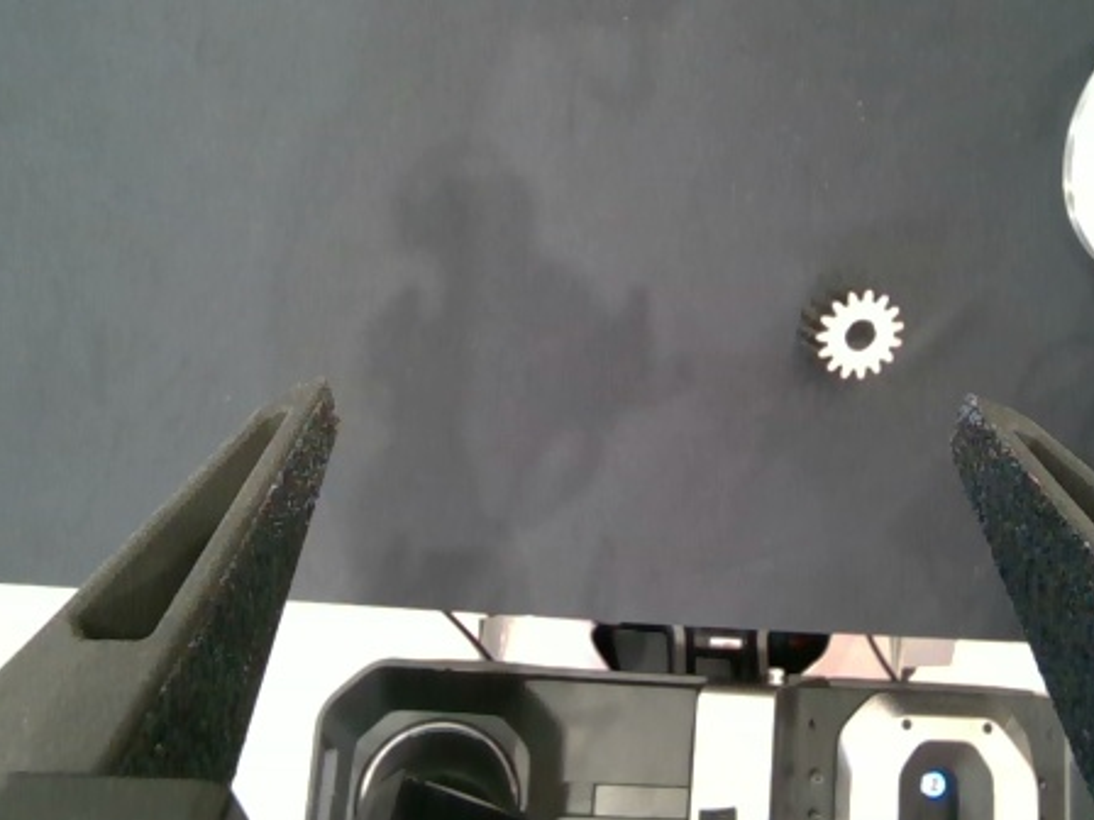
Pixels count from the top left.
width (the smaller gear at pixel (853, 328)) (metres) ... 0.04
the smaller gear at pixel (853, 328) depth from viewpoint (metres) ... 0.38
